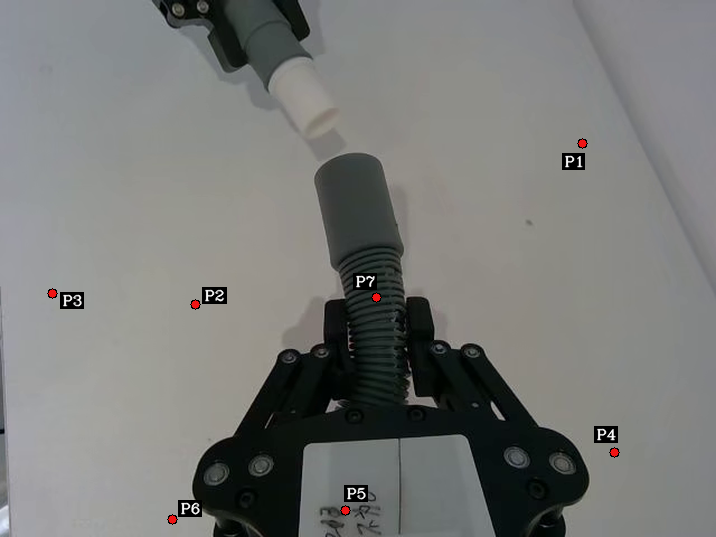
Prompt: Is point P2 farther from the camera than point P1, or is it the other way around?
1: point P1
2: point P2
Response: 1: point P1

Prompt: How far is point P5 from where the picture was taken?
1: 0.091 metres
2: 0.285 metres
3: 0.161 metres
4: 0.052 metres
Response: 1: 0.091 metres

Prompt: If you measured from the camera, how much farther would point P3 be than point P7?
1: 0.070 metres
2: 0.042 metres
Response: 1: 0.070 metres

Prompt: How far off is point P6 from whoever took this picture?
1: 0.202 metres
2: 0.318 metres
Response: 1: 0.202 metres

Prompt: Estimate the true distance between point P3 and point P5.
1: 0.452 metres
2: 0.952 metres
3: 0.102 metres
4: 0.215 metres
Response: 4: 0.215 metres

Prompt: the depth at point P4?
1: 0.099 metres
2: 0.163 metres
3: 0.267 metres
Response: 3: 0.267 metres

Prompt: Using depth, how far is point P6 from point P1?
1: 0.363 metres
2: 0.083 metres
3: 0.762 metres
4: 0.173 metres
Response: 1: 0.363 metres

